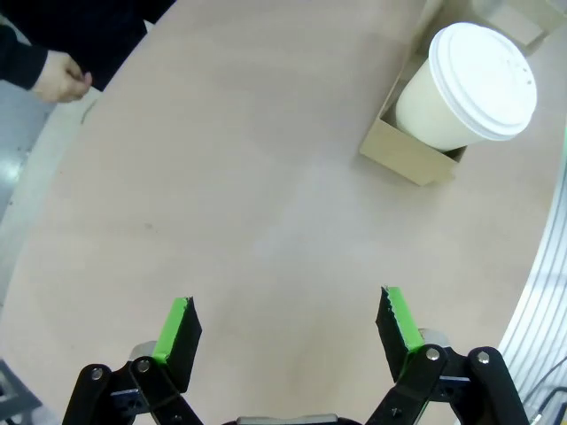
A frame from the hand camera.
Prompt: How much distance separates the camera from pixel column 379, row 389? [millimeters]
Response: I'd estimate 307 millimeters.

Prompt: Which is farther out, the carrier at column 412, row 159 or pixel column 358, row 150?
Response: That's pixel column 358, row 150.

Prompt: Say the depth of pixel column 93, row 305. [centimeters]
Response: That's 33.3 centimeters.

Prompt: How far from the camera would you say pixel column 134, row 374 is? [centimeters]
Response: 8.7 centimeters, roughly.

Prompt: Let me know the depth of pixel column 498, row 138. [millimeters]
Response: Approximately 183 millimeters.

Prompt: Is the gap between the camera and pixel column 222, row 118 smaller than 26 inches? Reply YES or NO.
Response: YES

